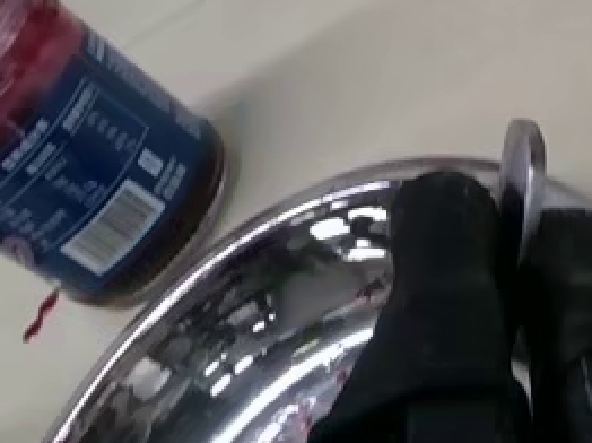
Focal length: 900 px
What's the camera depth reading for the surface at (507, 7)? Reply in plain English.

The depth of the surface at (507, 7) is 200 mm.

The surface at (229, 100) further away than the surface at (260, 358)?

yes

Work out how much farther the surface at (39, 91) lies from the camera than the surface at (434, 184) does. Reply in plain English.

Taking the surface at (434, 184) as the reference, the surface at (39, 91) is farther away by 112 mm.

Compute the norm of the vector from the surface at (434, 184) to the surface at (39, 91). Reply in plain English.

The 3D distance between the surface at (434, 184) and the surface at (39, 91) comes to 135 mm.

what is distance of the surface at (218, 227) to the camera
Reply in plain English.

The depth of the surface at (218, 227) is 233 mm.

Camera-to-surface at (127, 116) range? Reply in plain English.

From where the picture was taken, the surface at (127, 116) is about 217 mm away.

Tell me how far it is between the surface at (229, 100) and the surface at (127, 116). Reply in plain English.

The Euclidean distance from the surface at (229, 100) to the surface at (127, 116) measures 55 mm.

